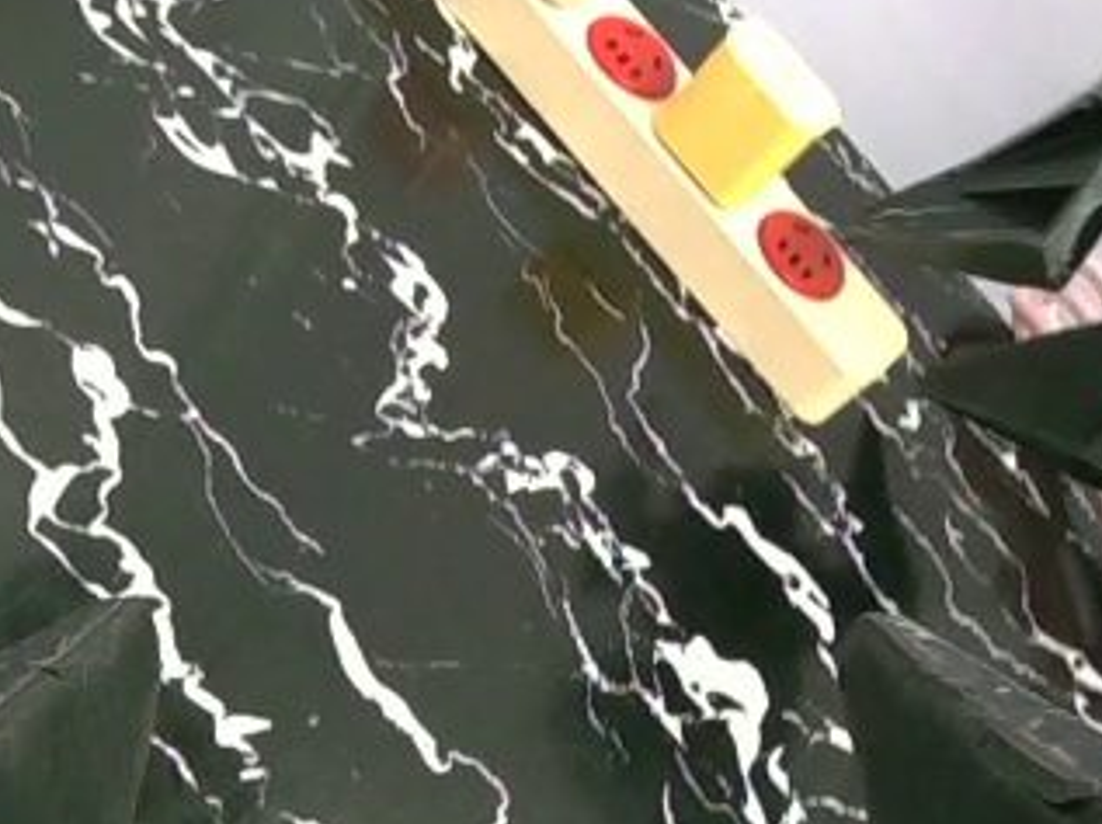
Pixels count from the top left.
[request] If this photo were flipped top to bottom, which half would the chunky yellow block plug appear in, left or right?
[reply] Right
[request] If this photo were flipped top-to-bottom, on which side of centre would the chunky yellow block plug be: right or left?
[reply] Right
